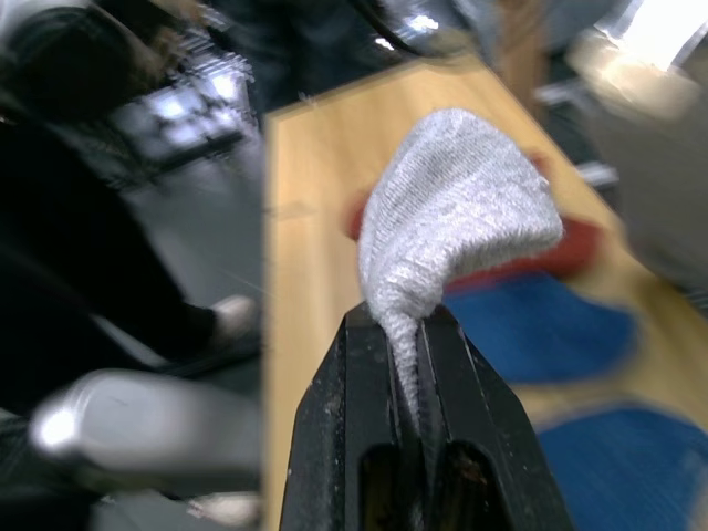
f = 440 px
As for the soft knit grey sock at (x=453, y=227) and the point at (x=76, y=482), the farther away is the point at (x=76, y=482).
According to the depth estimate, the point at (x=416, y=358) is 2.8 inches from the camera.
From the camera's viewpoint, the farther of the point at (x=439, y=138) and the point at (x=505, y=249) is the point at (x=439, y=138).
